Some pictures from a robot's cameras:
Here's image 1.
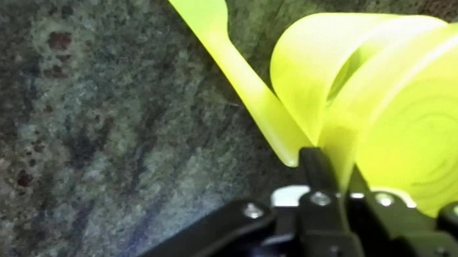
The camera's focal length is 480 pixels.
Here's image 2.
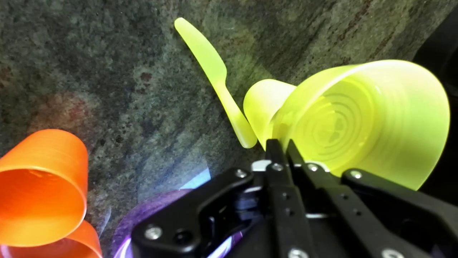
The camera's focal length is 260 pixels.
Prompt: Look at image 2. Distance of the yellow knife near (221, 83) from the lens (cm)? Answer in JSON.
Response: {"value_cm": 28.8}

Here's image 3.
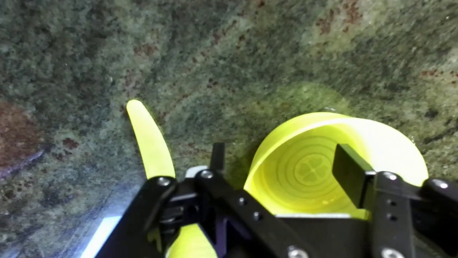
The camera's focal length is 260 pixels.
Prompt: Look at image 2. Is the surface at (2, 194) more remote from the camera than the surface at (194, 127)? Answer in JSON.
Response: {"value": false}

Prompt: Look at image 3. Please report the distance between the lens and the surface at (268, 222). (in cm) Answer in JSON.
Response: {"value_cm": 8.2}

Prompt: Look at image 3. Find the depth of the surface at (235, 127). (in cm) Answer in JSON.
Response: {"value_cm": 19.9}

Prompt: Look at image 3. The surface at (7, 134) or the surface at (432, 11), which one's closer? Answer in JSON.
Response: {"value": "surface at (432, 11)"}

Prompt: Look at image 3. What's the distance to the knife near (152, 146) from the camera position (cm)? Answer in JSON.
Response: {"value_cm": 20.0}

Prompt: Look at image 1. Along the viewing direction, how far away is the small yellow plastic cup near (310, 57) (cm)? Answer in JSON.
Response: {"value_cm": 21.4}

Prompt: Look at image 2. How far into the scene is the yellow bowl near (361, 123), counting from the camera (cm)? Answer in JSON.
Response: {"value_cm": 20.4}

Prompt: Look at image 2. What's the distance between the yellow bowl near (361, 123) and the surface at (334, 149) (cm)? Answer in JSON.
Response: {"value_cm": 2.9}

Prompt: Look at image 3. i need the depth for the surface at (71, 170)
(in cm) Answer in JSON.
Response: {"value_cm": 21.0}

